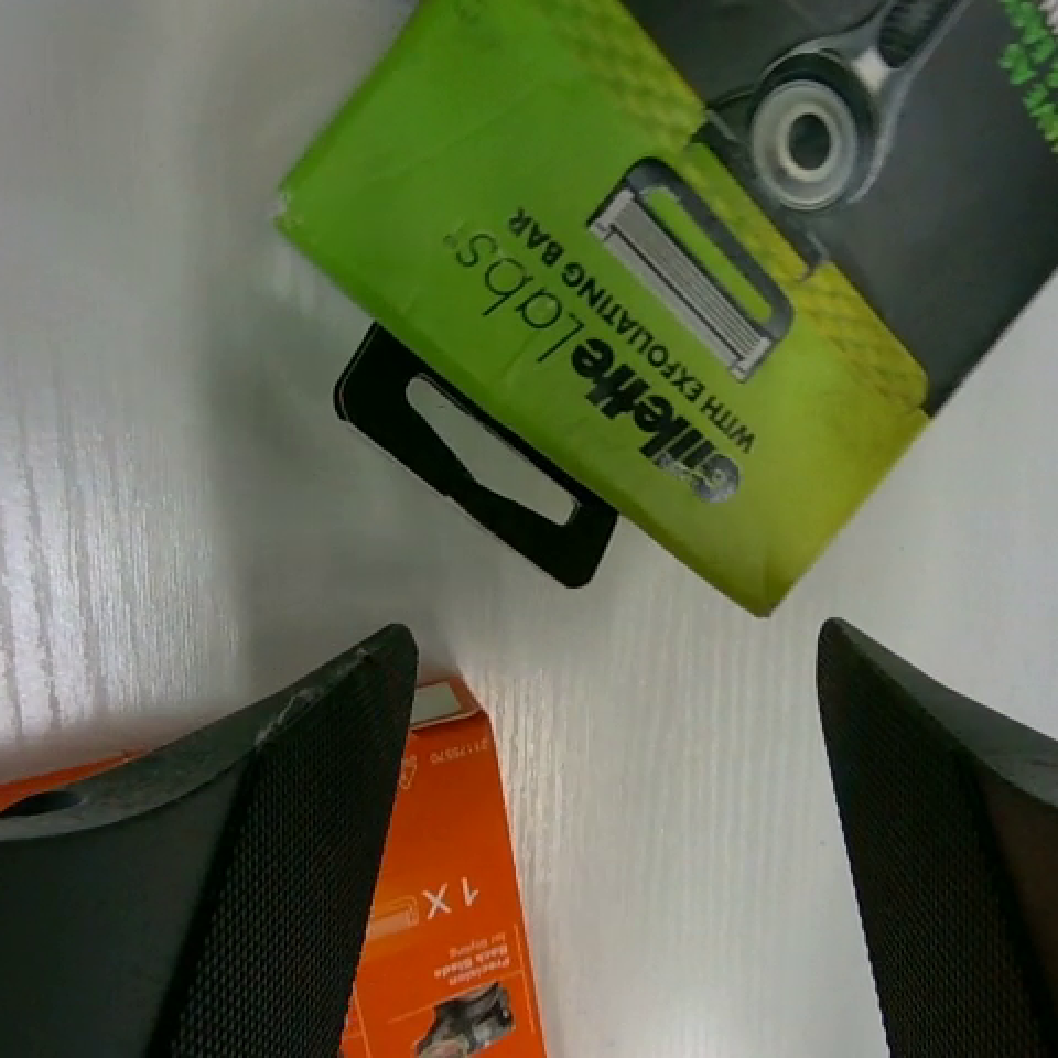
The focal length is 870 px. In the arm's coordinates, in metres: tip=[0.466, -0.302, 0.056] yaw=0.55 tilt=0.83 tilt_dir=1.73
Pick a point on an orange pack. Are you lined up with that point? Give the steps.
Orange pack: pixel (444, 986)
Spot straight below the gripper: (539, 599)
Offset right in the picture ≈ -0.026 m
Offset up in the picture ≈ -0.070 m
Picture right, in the arm's axes = (cos(yaw), sin(yaw)) = (cos(0.55), sin(0.55)) = (0.853, 0.523)
Picture up, in the arm's axes = (-sin(yaw), cos(yaw)) = (-0.523, 0.853)
Move = offset right · picture right + offset up · picture up = -0.026 · (0.853, 0.523) + (-0.070) · (-0.523, 0.853) = (0.014, -0.073) m
Target = tip + move = (0.466, -0.302) + (0.014, -0.073) = (0.480, -0.375) m
Distance to move = √(0.014² + (-0.073)²) = 0.074 m
Lined up (within 0.02 m)? 0.074 ≥ 0.02, so no
